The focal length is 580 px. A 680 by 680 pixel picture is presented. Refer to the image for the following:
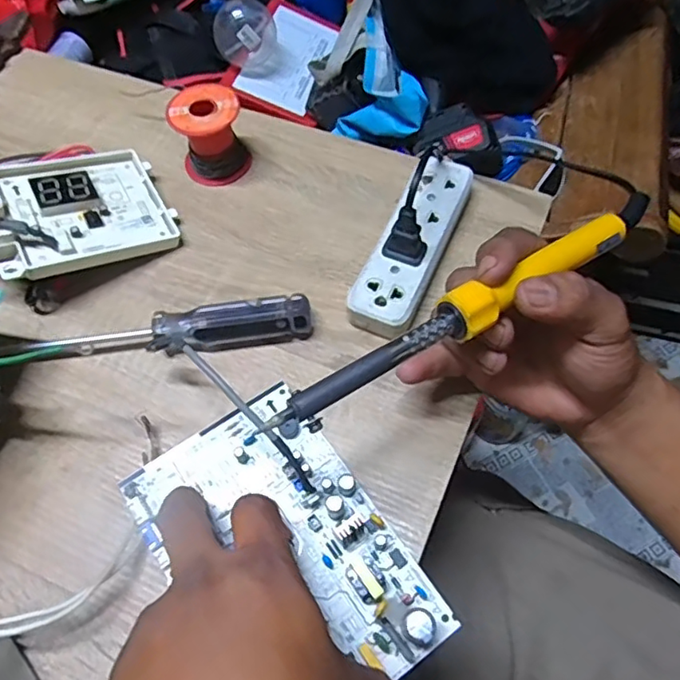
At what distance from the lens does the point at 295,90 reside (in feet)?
3.00

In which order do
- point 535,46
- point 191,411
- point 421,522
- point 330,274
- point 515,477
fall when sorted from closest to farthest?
point 421,522 < point 191,411 < point 330,274 < point 535,46 < point 515,477

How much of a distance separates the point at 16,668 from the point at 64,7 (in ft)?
3.42

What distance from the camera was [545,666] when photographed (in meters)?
0.41

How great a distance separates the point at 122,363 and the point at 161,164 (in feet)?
0.60

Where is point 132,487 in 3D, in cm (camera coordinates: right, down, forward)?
(-12.2, 8.6, 34.1)

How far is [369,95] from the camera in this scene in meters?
0.80

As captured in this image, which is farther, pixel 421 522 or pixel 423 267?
pixel 423 267

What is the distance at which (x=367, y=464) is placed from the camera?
353 mm

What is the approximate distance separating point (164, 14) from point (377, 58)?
425 millimetres

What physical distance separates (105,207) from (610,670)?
0.48 m

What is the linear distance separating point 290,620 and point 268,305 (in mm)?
207

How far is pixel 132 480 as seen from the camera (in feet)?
1.12

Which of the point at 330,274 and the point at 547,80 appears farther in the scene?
the point at 547,80

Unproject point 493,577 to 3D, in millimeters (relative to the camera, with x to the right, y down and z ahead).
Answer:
(118, 183, 447)

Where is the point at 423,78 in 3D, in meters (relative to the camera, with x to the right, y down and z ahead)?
(0.120, -0.377, 0.838)

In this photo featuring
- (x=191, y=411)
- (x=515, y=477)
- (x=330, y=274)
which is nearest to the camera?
(x=191, y=411)

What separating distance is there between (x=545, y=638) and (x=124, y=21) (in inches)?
43.00

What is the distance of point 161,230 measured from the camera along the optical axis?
0.43 metres

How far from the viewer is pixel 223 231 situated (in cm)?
43.8

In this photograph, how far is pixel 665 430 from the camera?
34.3 centimetres

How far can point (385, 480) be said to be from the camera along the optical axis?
347 millimetres

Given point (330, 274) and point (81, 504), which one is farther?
point (330, 274)
